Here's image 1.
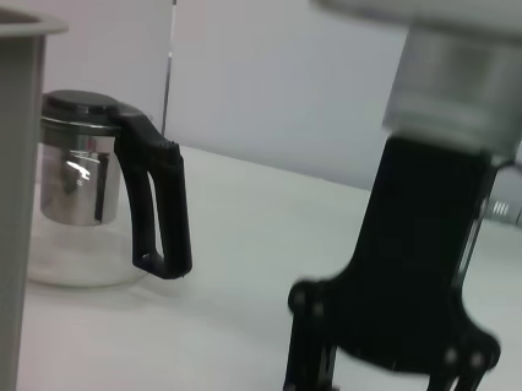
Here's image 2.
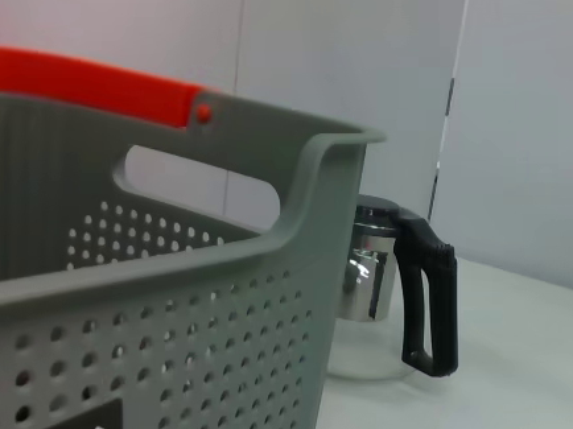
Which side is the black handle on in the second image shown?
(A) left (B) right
(B) right
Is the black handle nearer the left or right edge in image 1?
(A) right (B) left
(B) left
